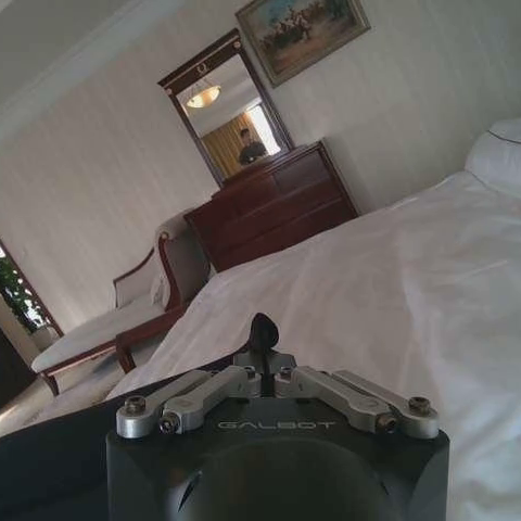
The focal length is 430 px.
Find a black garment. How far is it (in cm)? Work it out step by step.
Position in the image: (254, 151)
Edges: (239, 159), (263, 146)
Span in pixels = √((263 − 239)² + (159 − 146)²) = 27 px
Real span ≈ 22.7 cm
Distance from the camera = focal length × real span / span in pixels = 430 × 22.7 / 27 = 361.5 cm
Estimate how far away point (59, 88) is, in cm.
364.2
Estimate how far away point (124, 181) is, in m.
3.79
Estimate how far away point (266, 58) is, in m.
3.20
